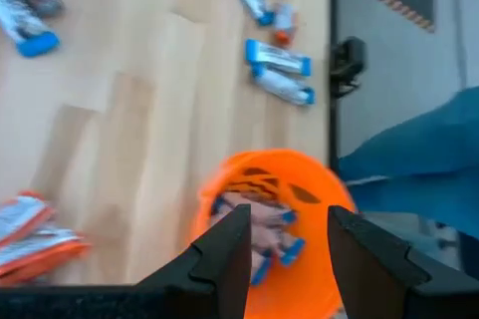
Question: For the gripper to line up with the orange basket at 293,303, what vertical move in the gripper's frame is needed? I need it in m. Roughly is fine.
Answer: 0.16 meters down.

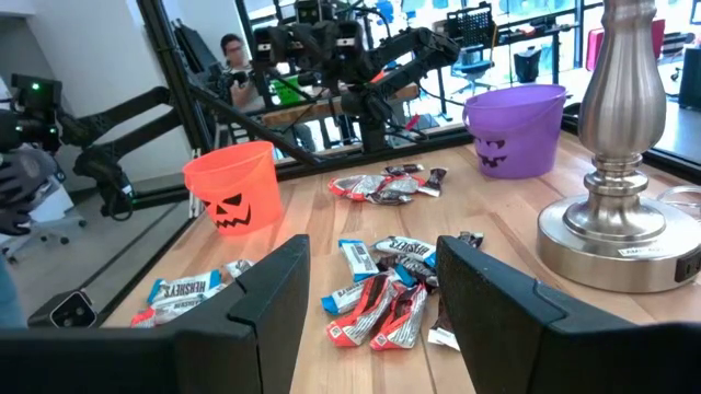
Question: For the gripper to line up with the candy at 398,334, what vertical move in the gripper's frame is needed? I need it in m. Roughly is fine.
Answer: 0.15 meters down.

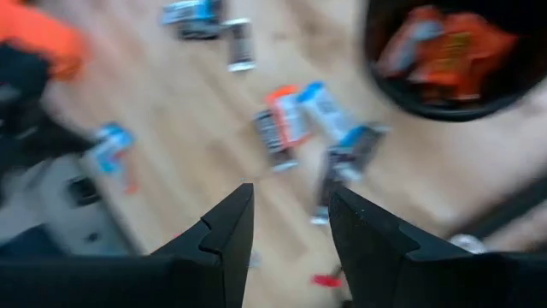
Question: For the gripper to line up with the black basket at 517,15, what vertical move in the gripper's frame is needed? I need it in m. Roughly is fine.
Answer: 0.08 meters up.

